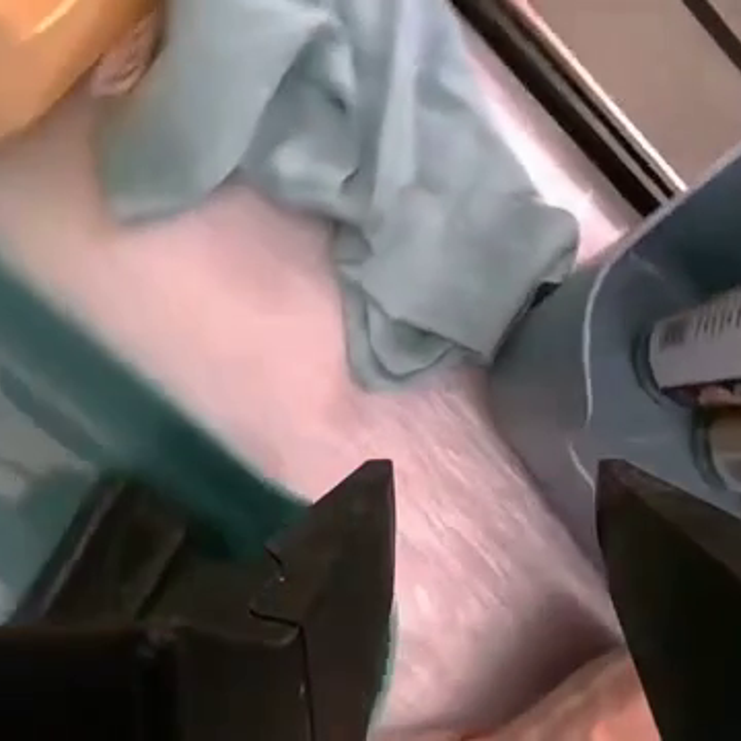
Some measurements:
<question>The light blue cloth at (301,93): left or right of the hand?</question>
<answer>Left</answer>
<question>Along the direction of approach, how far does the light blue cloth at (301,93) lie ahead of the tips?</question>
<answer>0.228 metres</answer>
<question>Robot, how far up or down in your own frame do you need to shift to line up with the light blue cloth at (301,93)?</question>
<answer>0.067 metres up</answer>
